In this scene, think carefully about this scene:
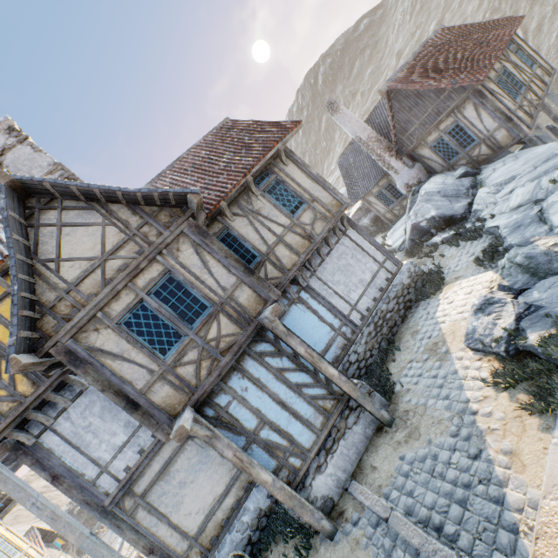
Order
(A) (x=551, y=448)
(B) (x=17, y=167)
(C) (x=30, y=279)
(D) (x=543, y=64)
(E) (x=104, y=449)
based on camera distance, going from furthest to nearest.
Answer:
(D) (x=543, y=64)
(B) (x=17, y=167)
(E) (x=104, y=449)
(C) (x=30, y=279)
(A) (x=551, y=448)

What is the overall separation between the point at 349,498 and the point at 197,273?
617 cm

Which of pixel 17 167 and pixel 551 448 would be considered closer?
pixel 551 448

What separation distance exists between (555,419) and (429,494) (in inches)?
92.2

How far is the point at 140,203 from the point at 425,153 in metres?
14.2

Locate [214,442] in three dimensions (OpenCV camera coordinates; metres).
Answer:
(-1.33, 3.34, 5.70)

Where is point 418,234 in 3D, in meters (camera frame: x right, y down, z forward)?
(6.37, -2.04, 12.70)

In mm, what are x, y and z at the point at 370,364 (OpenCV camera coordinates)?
(2934, 2739, 8898)

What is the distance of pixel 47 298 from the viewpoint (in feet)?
19.3

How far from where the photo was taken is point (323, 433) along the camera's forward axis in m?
6.72

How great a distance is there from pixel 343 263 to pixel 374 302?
1710 mm

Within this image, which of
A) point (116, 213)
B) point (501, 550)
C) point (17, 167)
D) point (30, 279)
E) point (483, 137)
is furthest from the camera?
point (483, 137)

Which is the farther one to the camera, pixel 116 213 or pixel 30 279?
pixel 116 213

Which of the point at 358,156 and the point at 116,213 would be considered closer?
the point at 116,213

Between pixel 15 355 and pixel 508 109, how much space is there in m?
17.7

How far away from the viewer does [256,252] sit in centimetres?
843

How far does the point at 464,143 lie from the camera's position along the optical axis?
516 inches

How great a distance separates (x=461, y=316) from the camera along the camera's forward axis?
24.0 feet

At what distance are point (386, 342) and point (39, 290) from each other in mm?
9402

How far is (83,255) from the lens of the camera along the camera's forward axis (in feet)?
20.5

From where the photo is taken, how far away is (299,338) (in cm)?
717

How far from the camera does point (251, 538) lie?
7.50 metres

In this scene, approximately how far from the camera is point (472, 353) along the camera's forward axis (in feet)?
20.2
